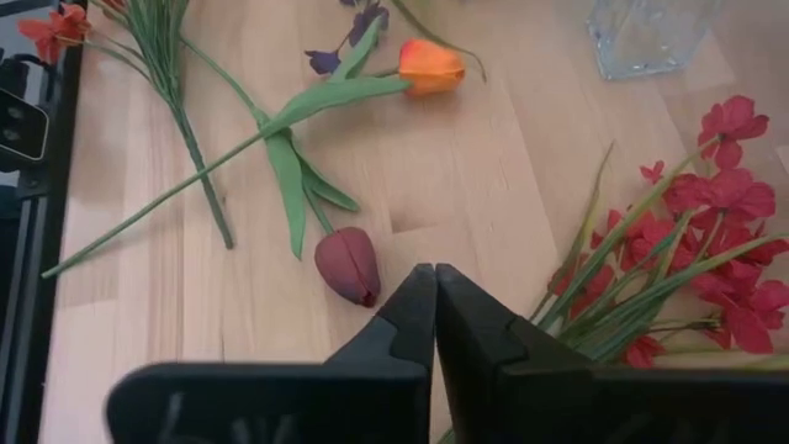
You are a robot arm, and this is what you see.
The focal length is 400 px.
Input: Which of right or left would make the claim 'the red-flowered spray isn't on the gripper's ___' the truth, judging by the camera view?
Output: left
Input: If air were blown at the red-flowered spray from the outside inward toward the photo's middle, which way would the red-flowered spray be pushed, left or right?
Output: left
